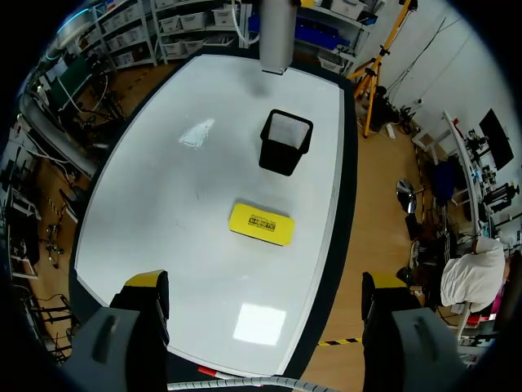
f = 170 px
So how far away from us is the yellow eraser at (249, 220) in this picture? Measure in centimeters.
28.7
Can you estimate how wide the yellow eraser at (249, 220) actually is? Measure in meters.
0.047
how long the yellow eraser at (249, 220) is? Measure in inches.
4.3
